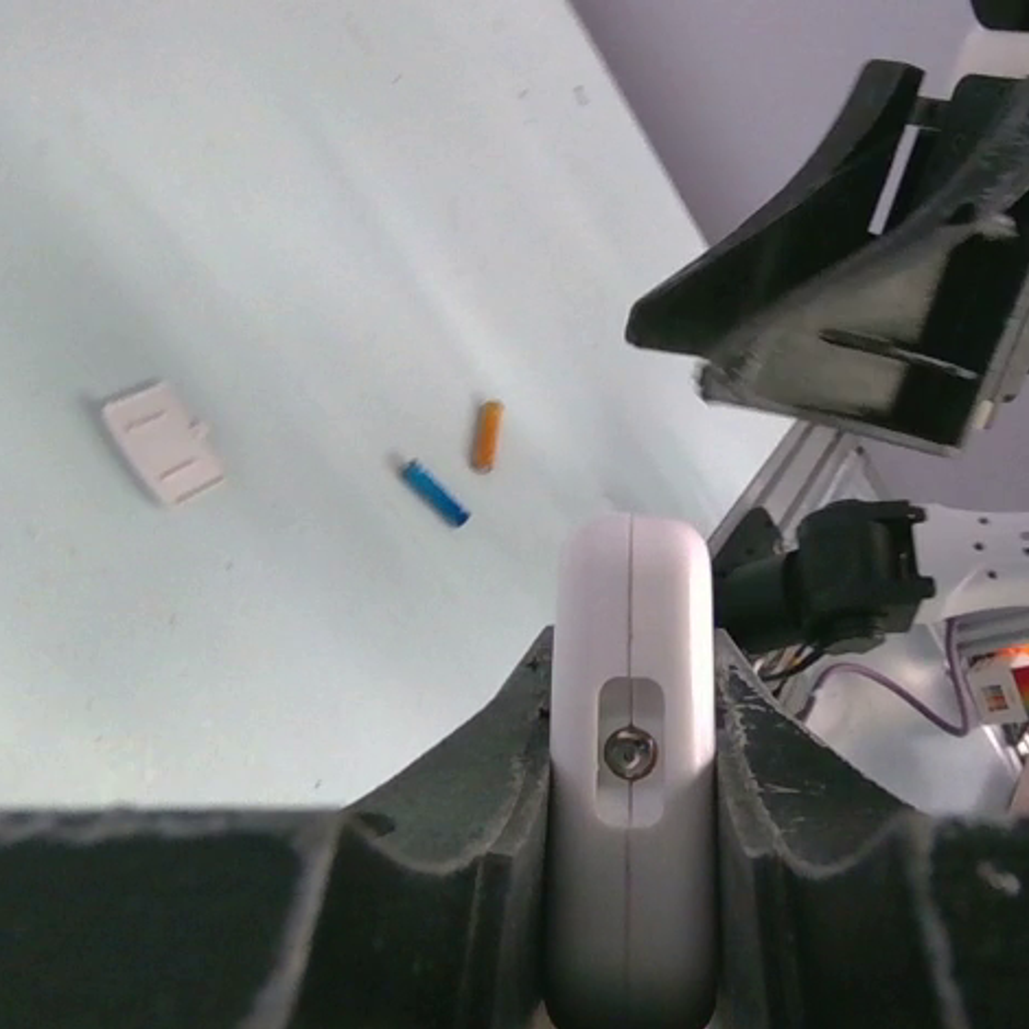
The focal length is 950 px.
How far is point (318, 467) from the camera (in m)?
0.45
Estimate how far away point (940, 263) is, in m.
0.26
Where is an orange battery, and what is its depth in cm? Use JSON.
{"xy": [491, 406], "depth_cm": 54.3}
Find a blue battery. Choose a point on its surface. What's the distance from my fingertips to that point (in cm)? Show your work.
Where the fingertips would meet: at (640, 647), depth ≈ 14.9 cm
Blue battery: at (434, 493), depth ≈ 49.5 cm
Forward = object depth - fingertip depth = 49.5 - 14.9 = 34.6 cm
Right of the fingertips ≈ -11.2 cm
Down from the fingertips ≈ -3.6 cm
Distance = √(forward² + right² + down²) = √(34.6² + (-11.2)² + (-3.6)²) = 36.5 cm
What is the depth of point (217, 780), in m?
0.38
